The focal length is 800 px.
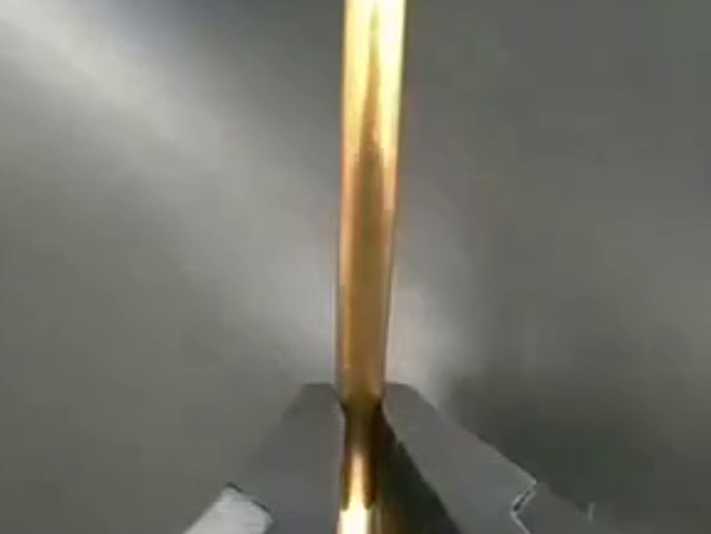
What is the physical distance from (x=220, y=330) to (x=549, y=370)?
7.2 centimetres

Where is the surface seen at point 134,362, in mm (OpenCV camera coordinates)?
(-53, 23, 186)

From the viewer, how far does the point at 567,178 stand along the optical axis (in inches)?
6.52

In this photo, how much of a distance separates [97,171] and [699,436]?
145 mm

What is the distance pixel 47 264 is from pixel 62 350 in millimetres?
22

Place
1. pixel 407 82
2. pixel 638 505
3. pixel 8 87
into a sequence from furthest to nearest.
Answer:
pixel 8 87 > pixel 407 82 > pixel 638 505

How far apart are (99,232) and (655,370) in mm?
128

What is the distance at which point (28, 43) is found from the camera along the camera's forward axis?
7.95 inches

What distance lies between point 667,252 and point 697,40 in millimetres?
42

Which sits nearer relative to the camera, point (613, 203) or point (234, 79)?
point (613, 203)

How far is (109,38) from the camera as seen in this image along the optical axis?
0.196 m

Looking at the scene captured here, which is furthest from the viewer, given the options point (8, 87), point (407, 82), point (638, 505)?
point (8, 87)

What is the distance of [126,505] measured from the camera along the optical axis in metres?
0.183

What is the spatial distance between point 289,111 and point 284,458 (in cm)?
11.6

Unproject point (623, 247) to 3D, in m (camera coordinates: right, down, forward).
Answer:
(0.052, -0.004, 0.162)

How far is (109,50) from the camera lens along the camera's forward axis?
19.6cm

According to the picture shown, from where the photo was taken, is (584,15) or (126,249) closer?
(584,15)

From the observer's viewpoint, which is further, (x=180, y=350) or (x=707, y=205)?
(x=180, y=350)

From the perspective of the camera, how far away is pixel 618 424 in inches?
6.22

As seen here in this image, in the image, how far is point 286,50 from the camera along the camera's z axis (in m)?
0.184

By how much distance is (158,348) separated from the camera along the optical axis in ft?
0.605

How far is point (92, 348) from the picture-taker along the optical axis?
0.189 m

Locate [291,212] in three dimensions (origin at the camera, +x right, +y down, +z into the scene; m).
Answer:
(-0.015, -0.012, 0.180)
